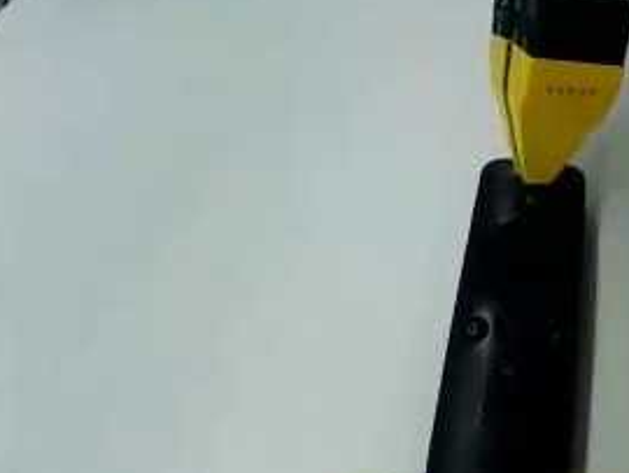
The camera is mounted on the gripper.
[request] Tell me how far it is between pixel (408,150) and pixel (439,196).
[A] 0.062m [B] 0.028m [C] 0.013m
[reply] B
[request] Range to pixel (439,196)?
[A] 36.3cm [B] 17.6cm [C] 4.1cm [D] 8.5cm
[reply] B
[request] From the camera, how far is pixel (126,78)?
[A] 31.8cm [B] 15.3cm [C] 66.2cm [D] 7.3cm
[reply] A
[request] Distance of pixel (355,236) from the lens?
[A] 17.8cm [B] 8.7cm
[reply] A
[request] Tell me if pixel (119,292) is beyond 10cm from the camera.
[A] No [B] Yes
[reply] B
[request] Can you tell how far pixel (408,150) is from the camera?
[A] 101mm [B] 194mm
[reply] B
